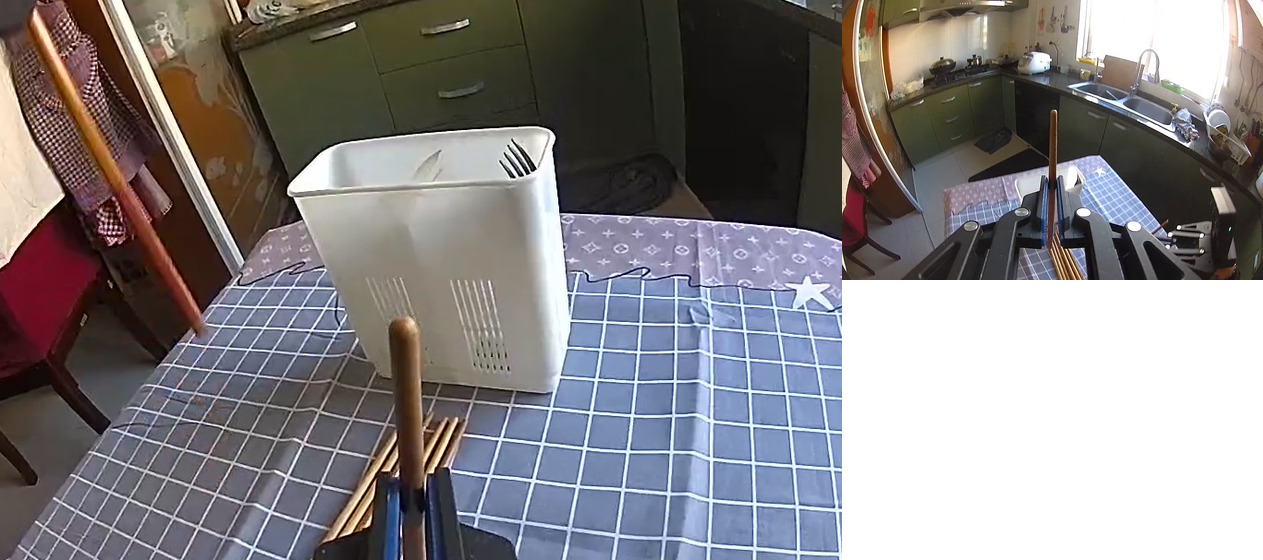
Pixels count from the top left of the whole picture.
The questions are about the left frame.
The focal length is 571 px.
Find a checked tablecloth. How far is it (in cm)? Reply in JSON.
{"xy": [685, 448], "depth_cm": 29.5}
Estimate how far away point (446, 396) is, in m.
0.38
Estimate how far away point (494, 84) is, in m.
1.65
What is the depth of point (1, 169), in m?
0.96
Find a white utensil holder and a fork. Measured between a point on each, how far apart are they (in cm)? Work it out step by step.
White utensil holder: pixel (454, 264), depth ≈ 30.1 cm
Fork: pixel (516, 159), depth ≈ 29.2 cm
Gap in the image plane ≈ 6.6 cm
Depth gap = 30.1 - 29.2 = 0.9 cm
Total distance = √(gap in the image plane² + depth gap²) = √(6.6² + 0.9²) = 6.7 cm
